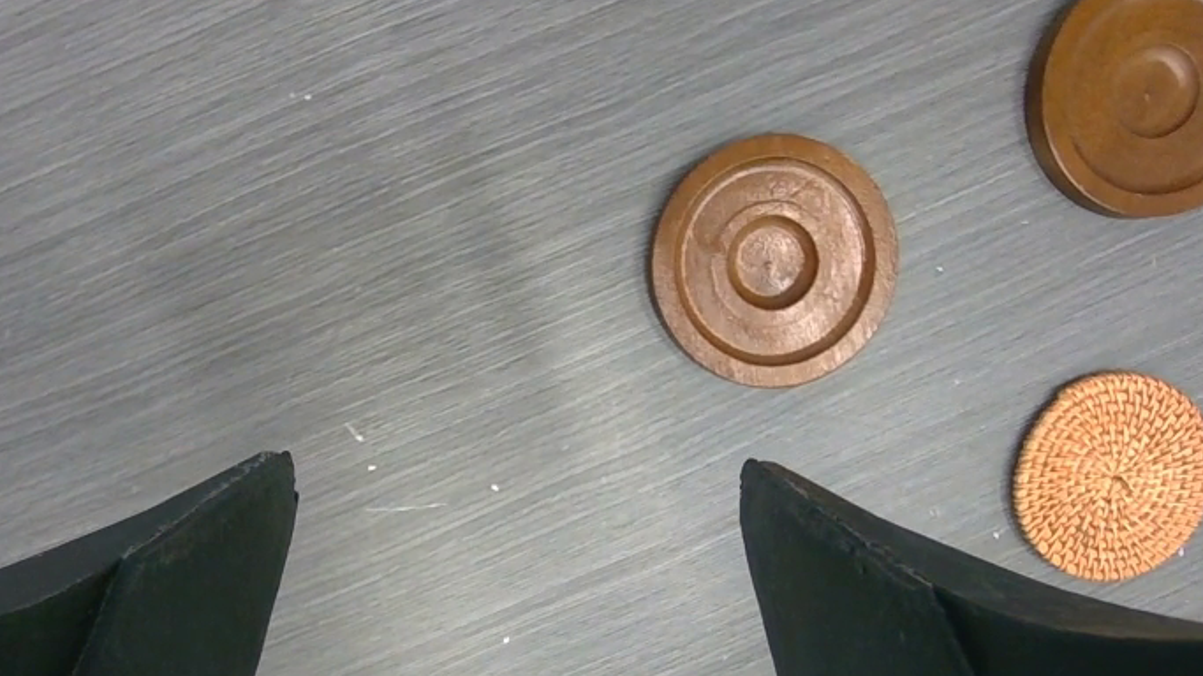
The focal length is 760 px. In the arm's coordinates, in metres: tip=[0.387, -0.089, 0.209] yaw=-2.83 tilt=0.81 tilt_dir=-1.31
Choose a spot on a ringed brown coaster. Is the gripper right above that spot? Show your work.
Ringed brown coaster: at (774, 242)
Spot straight below the gripper: (498, 391)
Offset right in the image ~ 0.120 m
Offset up in the image ~ 0.065 m
Image right, in the arm's axes = (cos(yaw), sin(yaw)) = (cos(-2.83), sin(-2.83)) = (-0.952, -0.307)
Image up, in the arm's axes = (-sin(yaw), cos(yaw)) = (0.307, -0.952)
Move = offset right * image right + offset up * image up = 0.120 * (-0.952, -0.307) + 0.065 * (0.307, -0.952) = (-0.094, -0.099) m
Target = tip + move = (0.387, -0.089) + (-0.094, -0.099) = (0.293, -0.188) m
Distance to move = sqrt((-0.094)**2 + (-0.099)**2) = 0.137 m
Lined up (within 0.02 m)? 0.137 >= 0.02, so no
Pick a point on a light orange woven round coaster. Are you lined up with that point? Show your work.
Light orange woven round coaster: at (1117, 462)
Spot straight below the gripper: (498, 391)
Offset right in the image ~ 0.290 m
Offset up in the image ~ -0.035 m
Image right, in the arm's axes = (cos(yaw), sin(yaw)) = (cos(-2.83), sin(-2.83)) = (-0.952, -0.307)
Image up, in the arm's axes = (-sin(yaw), cos(yaw)) = (0.307, -0.952)
Move = offset right * image right + offset up * image up = 0.290 * (-0.952, -0.307) + (-0.035) * (0.307, -0.952) = (-0.287, -0.056) m
Target = tip + move = (0.387, -0.089) + (-0.287, -0.056) = (0.100, -0.145) m
Distance to move = sqrt((-0.287)**2 + (-0.056)**2) = 0.292 m
Lined up (within 0.02 m)? 0.292 >= 0.02, so no
